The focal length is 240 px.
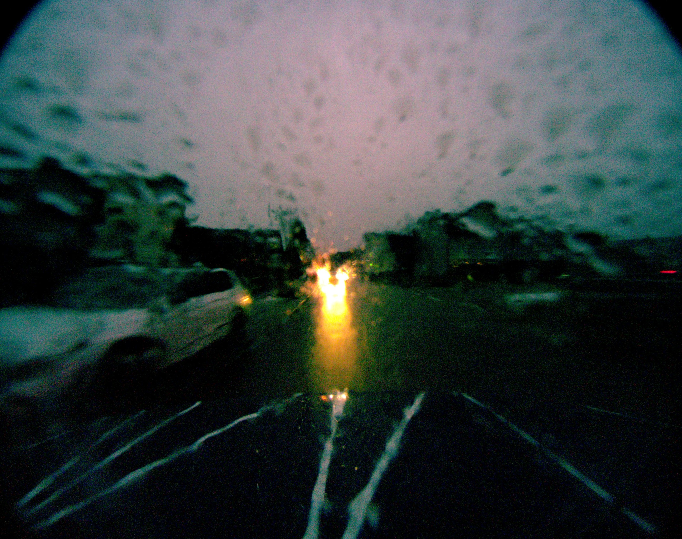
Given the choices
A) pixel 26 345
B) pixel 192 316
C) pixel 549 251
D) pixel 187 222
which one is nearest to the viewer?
pixel 26 345

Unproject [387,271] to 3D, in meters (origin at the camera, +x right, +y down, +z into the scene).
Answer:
(10.45, -0.19, 55.75)

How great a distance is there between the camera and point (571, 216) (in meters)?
10.9

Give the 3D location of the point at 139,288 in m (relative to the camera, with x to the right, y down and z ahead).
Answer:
(-2.81, 0.22, 3.31)

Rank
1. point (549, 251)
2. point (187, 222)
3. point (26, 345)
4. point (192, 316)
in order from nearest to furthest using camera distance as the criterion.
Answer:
1. point (26, 345)
2. point (192, 316)
3. point (187, 222)
4. point (549, 251)

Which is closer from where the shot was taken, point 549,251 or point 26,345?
point 26,345

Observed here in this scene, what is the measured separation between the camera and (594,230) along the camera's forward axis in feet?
34.1

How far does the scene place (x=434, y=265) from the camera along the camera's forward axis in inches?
1513

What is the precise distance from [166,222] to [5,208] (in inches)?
705

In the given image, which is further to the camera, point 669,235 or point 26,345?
point 669,235

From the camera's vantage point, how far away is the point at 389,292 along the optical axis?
16.1m

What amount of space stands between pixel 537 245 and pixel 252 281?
44219 millimetres

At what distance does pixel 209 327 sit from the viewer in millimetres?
4069

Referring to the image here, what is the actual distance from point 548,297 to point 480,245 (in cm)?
2766

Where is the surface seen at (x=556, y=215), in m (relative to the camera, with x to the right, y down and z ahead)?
(10.07, -2.64, 11.23)

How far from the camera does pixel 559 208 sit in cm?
1115

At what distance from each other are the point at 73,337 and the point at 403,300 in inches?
426

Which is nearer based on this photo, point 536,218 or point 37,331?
point 37,331

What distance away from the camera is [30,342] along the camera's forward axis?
2220mm

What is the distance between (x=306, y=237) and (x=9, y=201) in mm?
38372

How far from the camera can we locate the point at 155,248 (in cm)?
2316

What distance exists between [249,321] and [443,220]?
35.7 m

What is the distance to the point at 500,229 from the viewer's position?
119ft
